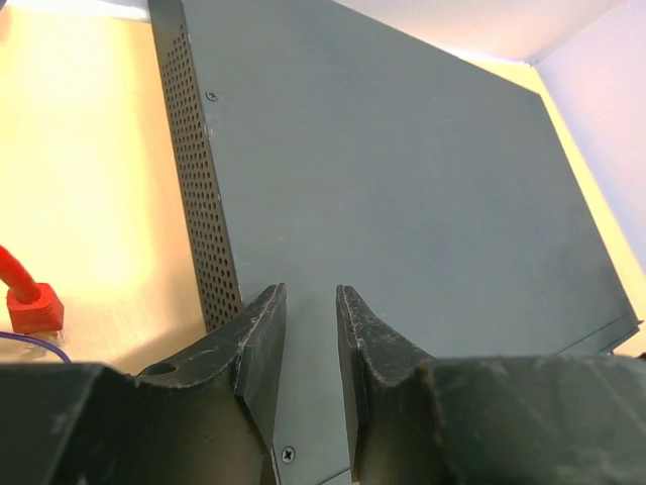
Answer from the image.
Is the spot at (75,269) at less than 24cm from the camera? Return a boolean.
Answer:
True
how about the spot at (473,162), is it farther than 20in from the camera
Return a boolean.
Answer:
False
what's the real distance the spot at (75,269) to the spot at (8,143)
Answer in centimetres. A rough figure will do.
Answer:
6cm
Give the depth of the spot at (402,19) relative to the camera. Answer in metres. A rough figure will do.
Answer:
0.35m
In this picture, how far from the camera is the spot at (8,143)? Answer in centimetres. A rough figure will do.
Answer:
16cm
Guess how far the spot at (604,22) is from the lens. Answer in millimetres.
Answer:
592mm
